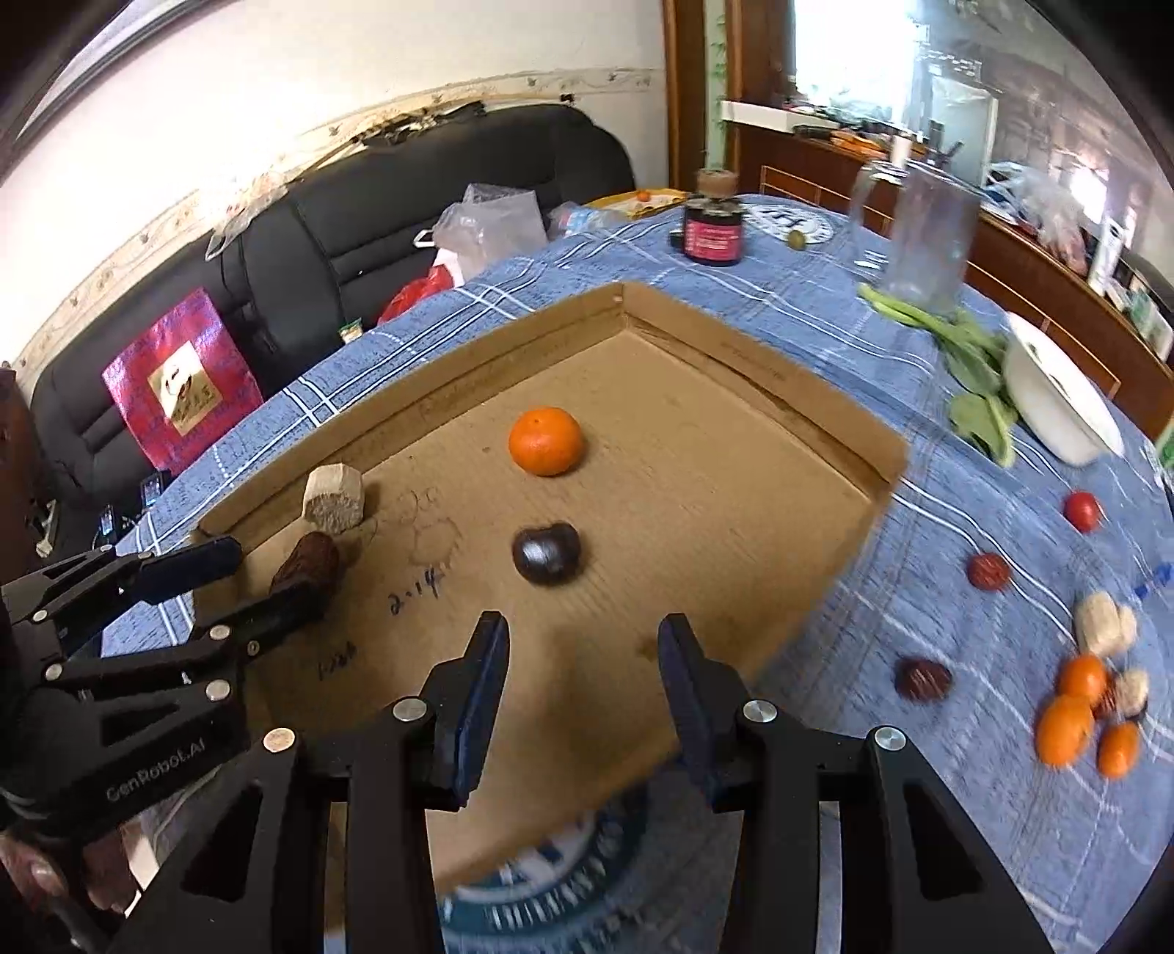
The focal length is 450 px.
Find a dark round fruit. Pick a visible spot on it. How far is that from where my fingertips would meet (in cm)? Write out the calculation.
Where the fingertips would meet: pixel (583, 630), depth ≈ 12.9 cm
Dark round fruit: pixel (548, 555), depth ≈ 16.7 cm
Ahead = object depth − fingertip depth = 16.7 − 12.9 = 3.8 cm
Right of the fingertips ≈ -1.3 cm
Down from the fingertips ≈ -1.8 cm
Total distance = √(ahead² + right² + down²) = √(3.8² + (-1.3)² + (-1.8)²) = 4.4 cm
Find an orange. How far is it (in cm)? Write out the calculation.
Position in the image: (544, 439)
Edges: (508, 441), (584, 441)
Size in pixels = 584 − 508 = 76 px
Real size ≈ 3.4 cm
Distance from the camera = focal length × real size ÷ size in pixels = 450 × 3.4 ÷ 76 = 20.1 cm
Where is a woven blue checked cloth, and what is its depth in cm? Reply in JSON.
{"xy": [642, 872], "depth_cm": 11.4}
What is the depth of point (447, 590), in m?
0.18
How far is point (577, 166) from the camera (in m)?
0.97
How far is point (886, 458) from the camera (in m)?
0.17
